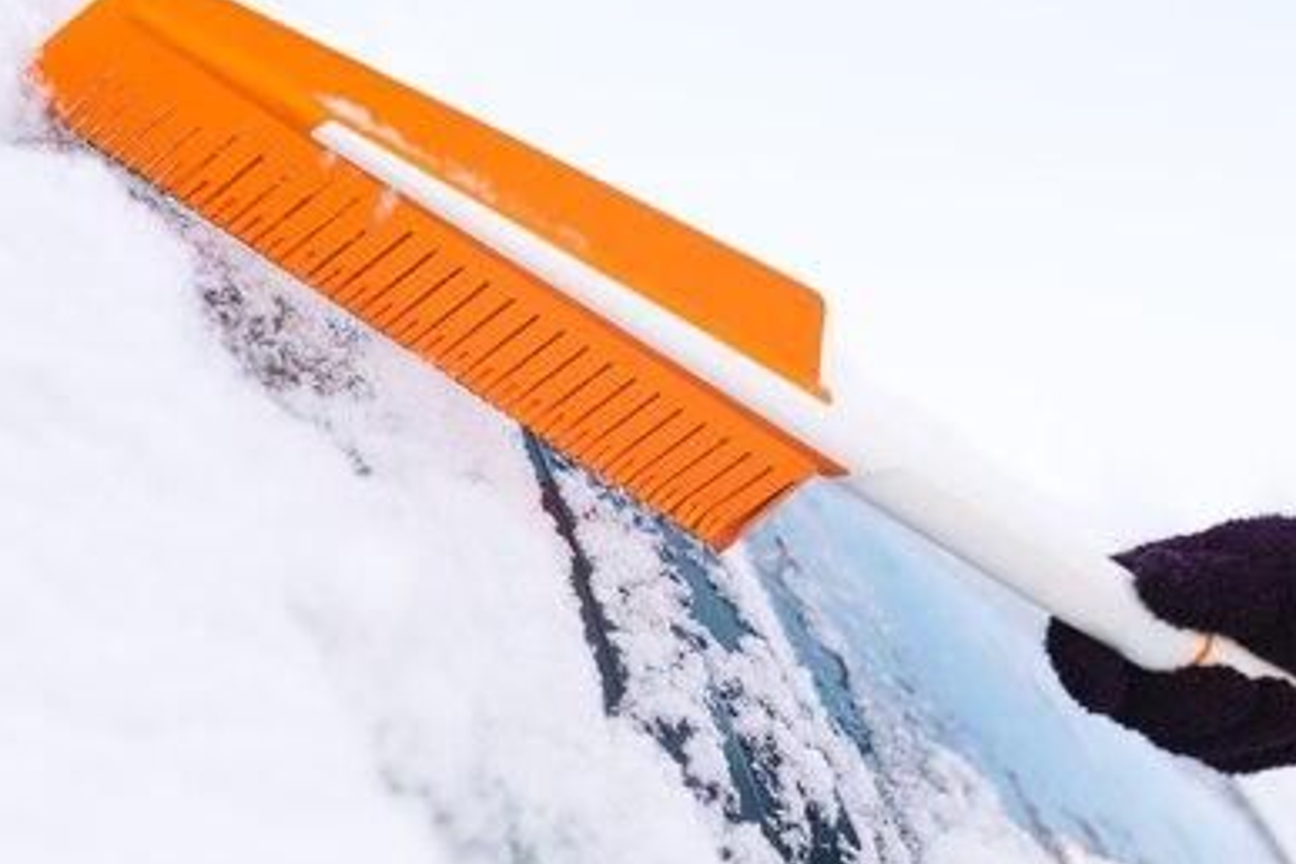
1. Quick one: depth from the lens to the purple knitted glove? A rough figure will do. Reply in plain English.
The camera is separated from the purple knitted glove by 458 mm.
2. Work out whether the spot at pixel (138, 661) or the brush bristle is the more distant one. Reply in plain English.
Of the pair the spot at pixel (138, 661) and the brush bristle, the one farther out is the brush bristle.
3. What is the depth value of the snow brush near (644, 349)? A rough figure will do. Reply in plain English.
Looking through the camera, the snow brush near (644, 349) is about 474 mm away.
